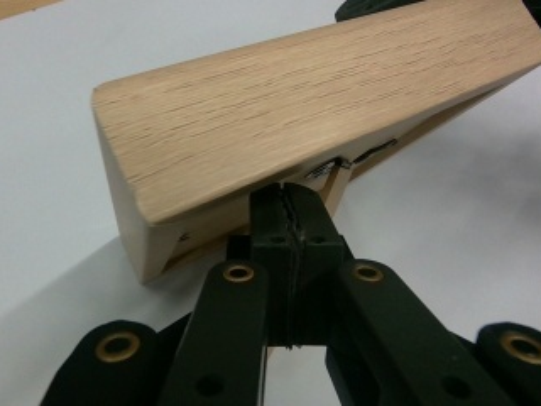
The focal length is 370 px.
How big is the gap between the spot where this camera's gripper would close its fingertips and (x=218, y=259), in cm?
7.2

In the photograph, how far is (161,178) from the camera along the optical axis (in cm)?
7.5

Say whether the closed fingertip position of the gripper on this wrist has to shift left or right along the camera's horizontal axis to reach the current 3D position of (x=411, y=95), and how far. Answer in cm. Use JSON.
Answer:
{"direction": "right", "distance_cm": 3.2}

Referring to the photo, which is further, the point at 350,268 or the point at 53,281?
the point at 53,281

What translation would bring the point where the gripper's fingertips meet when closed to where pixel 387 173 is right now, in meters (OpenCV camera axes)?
(0.067, -0.024, 0.112)

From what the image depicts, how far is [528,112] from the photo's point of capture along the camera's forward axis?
282mm

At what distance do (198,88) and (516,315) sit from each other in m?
0.182

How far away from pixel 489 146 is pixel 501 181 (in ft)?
0.104

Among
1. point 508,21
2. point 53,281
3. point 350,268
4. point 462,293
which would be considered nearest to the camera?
point 350,268

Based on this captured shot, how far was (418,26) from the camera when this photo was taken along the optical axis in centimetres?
8.8

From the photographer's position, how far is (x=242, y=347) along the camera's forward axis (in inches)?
2.12

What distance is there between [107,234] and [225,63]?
0.124m

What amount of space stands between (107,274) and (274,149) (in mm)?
119

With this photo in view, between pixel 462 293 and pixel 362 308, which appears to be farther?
pixel 462 293

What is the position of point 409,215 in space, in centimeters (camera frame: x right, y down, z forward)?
(7.6, 0.7, 20.7)

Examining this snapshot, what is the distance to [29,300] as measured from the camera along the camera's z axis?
0.151 metres

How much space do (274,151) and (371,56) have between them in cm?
3.3

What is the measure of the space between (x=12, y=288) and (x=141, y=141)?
127mm

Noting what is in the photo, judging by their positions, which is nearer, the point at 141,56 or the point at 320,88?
the point at 320,88

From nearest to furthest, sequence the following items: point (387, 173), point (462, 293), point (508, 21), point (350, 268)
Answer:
point (350, 268), point (508, 21), point (462, 293), point (387, 173)

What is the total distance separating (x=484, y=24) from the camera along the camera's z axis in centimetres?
9.7

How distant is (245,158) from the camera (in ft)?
0.267

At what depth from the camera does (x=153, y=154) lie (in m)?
0.075

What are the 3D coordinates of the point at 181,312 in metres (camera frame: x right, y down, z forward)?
(-0.039, 0.048, 0.158)

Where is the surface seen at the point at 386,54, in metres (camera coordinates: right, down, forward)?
(0.026, -0.034, 0.084)

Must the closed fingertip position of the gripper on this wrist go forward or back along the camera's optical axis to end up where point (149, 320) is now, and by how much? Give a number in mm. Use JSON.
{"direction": "forward", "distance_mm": 41}

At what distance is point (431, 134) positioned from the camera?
25.3 cm
